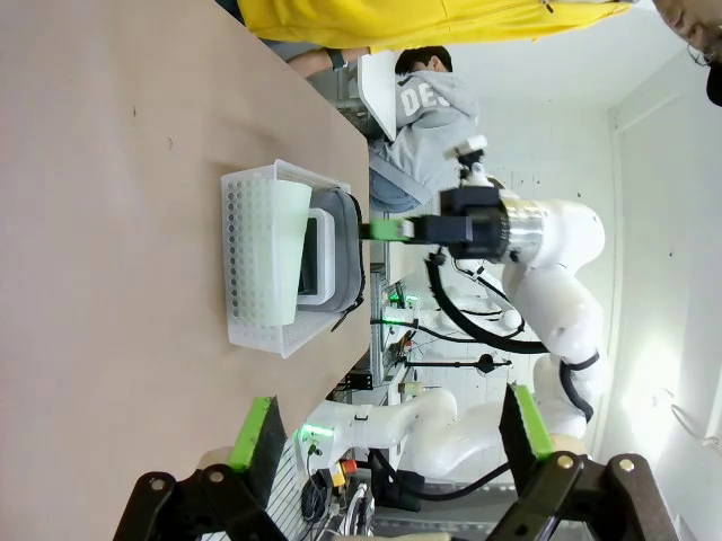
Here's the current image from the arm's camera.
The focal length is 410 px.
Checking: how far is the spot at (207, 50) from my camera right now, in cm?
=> 37.9 cm.
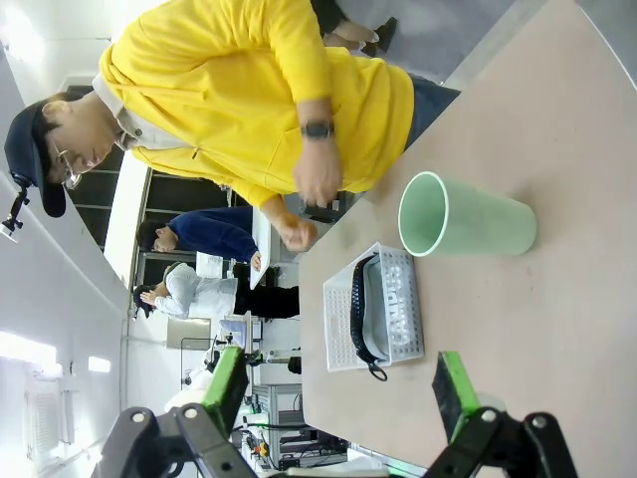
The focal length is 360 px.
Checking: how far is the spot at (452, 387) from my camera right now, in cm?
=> 10.9 cm.
